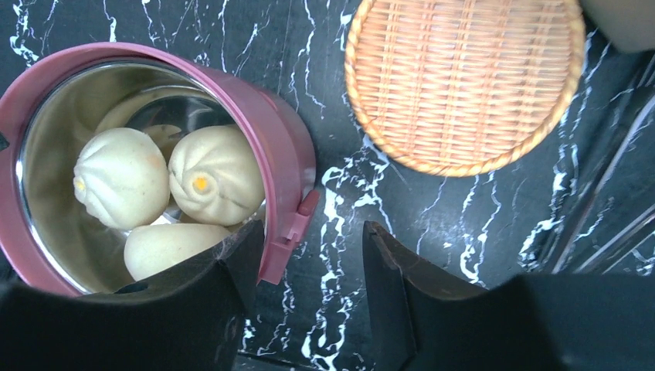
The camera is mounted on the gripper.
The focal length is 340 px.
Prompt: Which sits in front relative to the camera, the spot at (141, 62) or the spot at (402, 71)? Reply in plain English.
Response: I'd say the spot at (141, 62).

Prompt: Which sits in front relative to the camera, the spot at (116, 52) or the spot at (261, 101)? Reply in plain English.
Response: I'd say the spot at (116, 52).

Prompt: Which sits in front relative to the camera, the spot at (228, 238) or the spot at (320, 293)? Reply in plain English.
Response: I'd say the spot at (228, 238).

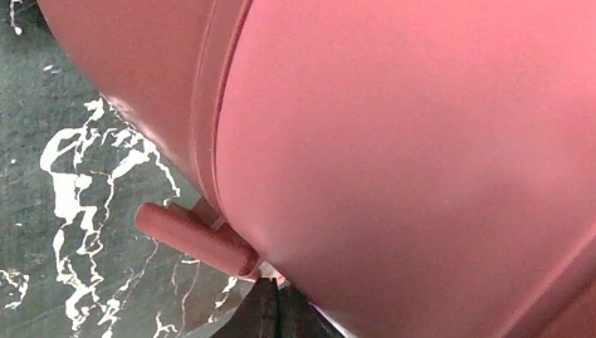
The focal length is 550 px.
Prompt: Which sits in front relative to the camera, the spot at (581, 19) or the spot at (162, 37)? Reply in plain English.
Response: I'd say the spot at (581, 19).

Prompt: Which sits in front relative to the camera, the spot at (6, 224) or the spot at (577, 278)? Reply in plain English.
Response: I'd say the spot at (577, 278).

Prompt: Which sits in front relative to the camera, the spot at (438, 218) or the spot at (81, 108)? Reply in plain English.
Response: I'd say the spot at (438, 218).

